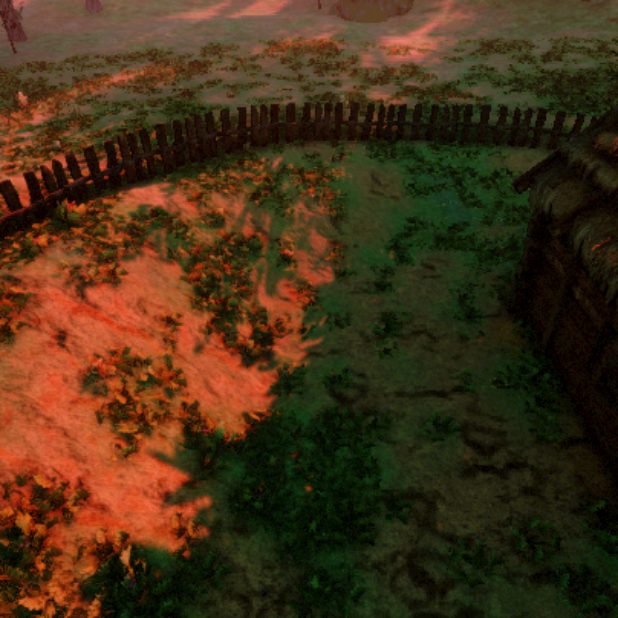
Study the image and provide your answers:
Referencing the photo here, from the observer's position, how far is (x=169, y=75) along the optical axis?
29.4 m

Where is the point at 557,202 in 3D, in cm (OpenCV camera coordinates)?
(496, -206, 1003)

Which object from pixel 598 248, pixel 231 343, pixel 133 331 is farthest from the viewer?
pixel 231 343

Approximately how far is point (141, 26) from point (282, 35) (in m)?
14.1

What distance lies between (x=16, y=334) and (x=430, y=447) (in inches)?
312

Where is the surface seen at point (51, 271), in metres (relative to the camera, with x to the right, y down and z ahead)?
(-5.20, -0.71, 10.04)

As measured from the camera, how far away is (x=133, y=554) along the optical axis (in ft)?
21.9

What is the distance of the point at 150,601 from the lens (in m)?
6.21

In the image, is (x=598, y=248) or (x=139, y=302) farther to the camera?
(x=139, y=302)

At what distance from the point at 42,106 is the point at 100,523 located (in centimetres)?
2513

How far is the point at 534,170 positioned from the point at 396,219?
616cm

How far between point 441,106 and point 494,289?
43.2ft

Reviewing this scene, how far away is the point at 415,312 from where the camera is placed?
13.0 meters

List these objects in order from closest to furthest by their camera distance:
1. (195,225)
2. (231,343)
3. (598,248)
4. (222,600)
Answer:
(222,600) → (598,248) → (231,343) → (195,225)

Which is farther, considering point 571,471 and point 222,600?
point 571,471

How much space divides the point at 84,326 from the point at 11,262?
2.24 m

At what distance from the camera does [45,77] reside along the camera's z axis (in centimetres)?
2990

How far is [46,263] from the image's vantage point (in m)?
10.2

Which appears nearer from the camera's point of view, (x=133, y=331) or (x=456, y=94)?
(x=133, y=331)

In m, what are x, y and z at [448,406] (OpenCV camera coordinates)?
(2.98, 2.10, 10.25)

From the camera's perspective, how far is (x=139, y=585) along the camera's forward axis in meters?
6.32

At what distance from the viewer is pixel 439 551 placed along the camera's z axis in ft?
25.1

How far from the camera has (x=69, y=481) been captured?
702 centimetres
